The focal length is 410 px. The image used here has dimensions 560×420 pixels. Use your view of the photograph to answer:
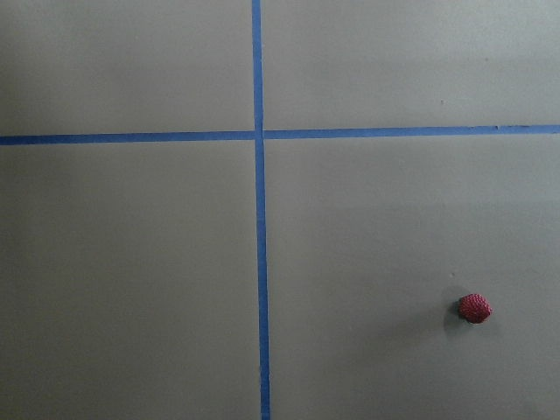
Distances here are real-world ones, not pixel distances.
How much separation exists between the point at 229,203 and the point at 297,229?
7.9 centimetres

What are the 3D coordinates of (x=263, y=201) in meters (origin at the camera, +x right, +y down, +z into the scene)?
(-0.018, -0.012, 0.442)

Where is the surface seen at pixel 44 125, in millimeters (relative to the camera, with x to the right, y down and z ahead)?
(-257, -95, 443)

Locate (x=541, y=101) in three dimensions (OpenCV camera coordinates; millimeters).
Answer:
(293, -124, 456)

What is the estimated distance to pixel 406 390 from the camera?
0.432 meters

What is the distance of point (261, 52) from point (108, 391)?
0.399 m

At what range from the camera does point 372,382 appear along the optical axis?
43.2 centimetres

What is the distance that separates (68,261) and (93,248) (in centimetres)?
2.9

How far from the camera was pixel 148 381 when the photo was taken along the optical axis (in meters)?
0.428

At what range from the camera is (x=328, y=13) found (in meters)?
0.457

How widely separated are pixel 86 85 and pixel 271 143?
21.4cm

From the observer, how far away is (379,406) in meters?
0.430

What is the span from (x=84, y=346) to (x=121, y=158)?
20.3 cm

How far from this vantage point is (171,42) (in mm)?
452

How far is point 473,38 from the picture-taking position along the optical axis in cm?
45.9

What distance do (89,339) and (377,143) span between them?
37.4cm

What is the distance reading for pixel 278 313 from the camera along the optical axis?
1.425 ft

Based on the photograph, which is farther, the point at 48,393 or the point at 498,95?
the point at 498,95

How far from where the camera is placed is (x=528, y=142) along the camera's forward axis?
453 mm
